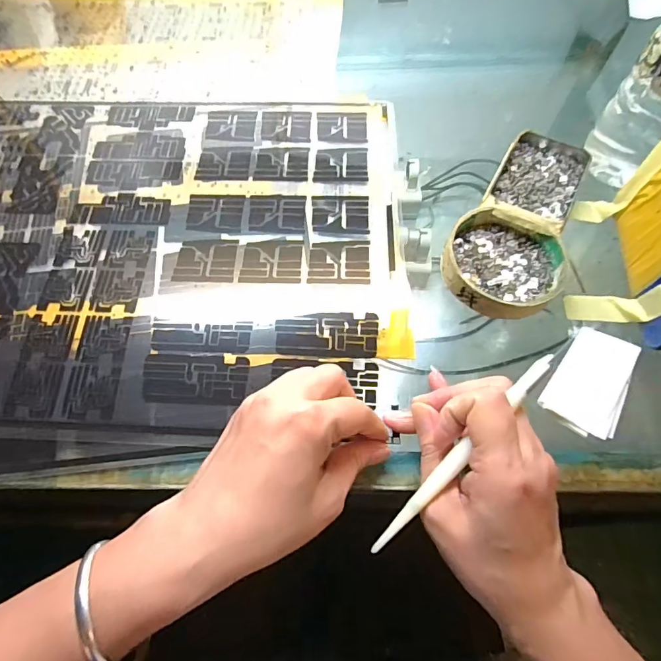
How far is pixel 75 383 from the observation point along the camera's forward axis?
0.944 feet

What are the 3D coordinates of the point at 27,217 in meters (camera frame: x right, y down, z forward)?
(-0.246, -0.092, 0.345)

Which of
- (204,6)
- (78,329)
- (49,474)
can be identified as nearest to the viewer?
(49,474)

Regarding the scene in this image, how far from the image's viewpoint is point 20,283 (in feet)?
1.04

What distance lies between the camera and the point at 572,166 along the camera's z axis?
37.7 cm

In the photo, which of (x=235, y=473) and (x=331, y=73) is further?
(x=331, y=73)

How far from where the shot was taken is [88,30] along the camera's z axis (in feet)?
1.50

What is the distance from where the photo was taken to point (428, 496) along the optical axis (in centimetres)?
24.0

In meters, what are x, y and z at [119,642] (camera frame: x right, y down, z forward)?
(-0.093, 0.136, 0.196)

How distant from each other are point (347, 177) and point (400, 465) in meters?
0.23

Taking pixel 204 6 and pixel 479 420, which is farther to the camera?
pixel 204 6

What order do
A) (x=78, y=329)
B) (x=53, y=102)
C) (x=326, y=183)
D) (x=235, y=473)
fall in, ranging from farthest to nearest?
(x=53, y=102) → (x=326, y=183) → (x=78, y=329) → (x=235, y=473)

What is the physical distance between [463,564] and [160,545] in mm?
148

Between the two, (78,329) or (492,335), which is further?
(492,335)

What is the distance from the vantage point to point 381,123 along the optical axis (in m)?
0.39

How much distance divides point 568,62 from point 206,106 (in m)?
0.66

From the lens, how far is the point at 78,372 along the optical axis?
11.44 inches

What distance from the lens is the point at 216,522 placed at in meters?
0.20

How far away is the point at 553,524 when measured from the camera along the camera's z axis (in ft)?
0.77

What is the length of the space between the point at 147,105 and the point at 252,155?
0.12 m

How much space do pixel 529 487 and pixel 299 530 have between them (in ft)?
0.36

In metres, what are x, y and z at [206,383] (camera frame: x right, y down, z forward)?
(-0.082, 0.034, 0.289)

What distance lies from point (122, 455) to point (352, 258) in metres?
0.20
